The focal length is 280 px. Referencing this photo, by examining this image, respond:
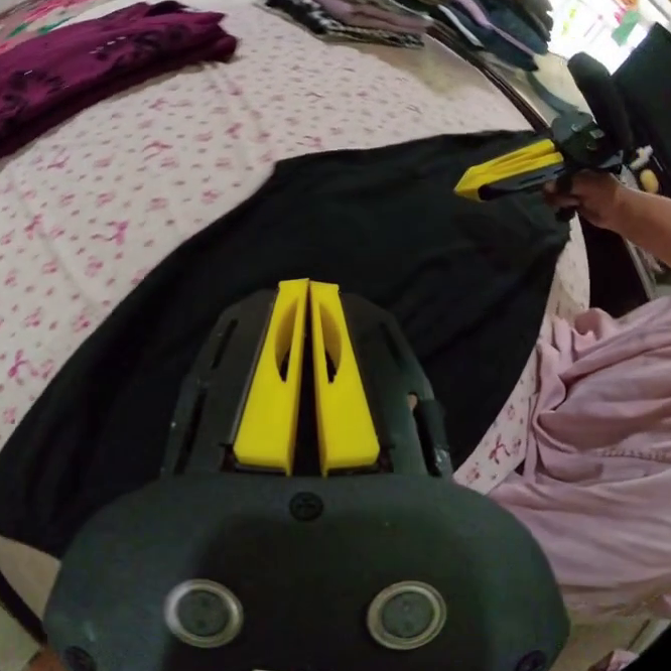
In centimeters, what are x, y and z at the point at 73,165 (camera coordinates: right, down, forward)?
(-34.5, -20.7, 22.2)

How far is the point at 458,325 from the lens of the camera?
337mm

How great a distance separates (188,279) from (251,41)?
58.3cm

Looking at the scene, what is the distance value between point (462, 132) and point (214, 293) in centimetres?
63.2

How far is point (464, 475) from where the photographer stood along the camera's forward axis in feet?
1.017

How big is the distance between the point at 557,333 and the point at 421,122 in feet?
1.572

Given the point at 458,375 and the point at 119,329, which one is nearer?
the point at 119,329

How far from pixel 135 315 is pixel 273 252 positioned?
153 mm

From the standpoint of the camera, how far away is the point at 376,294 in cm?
30.3

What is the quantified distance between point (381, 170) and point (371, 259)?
15.8 cm

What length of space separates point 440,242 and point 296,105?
1.052 ft

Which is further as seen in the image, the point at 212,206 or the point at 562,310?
the point at 562,310

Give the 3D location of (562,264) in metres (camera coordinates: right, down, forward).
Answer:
(0.504, -0.131, 0.499)

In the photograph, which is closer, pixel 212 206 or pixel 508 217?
pixel 212 206

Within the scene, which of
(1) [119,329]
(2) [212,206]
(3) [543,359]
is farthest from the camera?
(3) [543,359]

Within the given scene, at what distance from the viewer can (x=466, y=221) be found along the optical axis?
0.391 m

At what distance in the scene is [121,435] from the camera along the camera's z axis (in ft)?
0.640

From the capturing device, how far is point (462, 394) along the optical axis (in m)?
0.317

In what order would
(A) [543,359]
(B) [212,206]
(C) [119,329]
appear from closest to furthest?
(C) [119,329]
(B) [212,206]
(A) [543,359]

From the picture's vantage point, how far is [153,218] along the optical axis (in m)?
0.253

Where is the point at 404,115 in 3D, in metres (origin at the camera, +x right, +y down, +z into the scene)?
(0.148, -0.424, 0.441)

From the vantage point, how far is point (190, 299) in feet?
0.811

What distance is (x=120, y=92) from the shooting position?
255 millimetres
